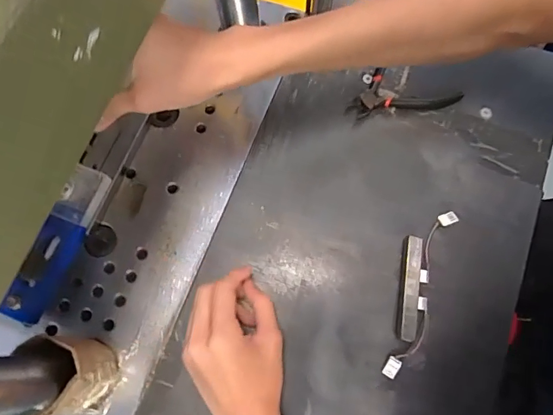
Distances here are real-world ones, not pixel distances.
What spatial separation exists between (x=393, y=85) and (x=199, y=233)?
26.9cm

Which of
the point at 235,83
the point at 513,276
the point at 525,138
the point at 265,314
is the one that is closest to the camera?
the point at 235,83

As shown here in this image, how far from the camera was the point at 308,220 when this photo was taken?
0.44 m

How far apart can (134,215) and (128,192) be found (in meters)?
0.03

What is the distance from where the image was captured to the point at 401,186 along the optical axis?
451 mm

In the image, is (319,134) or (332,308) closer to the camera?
(332,308)

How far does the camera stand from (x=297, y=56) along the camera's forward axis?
0.34 m

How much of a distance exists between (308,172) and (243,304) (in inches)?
6.08

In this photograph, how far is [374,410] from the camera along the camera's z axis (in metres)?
0.39

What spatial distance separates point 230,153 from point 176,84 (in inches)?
5.68

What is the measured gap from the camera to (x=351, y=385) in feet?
1.31

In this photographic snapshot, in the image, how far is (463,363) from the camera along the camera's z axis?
0.41 meters

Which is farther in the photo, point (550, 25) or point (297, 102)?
point (297, 102)

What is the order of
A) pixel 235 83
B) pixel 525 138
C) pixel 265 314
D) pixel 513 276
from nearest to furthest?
pixel 235 83 < pixel 265 314 < pixel 513 276 < pixel 525 138

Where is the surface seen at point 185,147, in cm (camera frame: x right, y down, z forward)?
(-9.9, -6.5, 46.7)

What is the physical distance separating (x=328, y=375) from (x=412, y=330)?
89 millimetres

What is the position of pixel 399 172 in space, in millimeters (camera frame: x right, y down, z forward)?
(131, -37, 457)

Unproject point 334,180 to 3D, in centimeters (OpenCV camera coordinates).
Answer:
(6.2, -2.9, 45.6)

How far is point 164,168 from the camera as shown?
46.0cm

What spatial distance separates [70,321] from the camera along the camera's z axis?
41.6cm

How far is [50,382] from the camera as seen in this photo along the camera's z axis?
30.8 centimetres

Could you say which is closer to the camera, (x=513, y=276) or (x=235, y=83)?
(x=235, y=83)

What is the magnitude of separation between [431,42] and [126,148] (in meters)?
0.32
